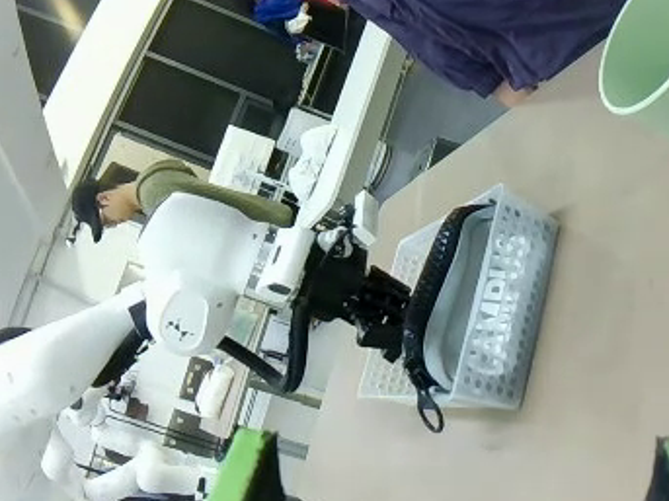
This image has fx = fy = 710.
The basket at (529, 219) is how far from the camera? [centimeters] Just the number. 65.4
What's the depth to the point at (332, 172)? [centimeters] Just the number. 210.7
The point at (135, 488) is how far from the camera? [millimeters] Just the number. 2389
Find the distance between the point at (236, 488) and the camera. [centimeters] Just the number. 13.6
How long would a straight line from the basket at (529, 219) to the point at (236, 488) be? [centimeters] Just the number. 56.3
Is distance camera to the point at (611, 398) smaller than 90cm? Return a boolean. True
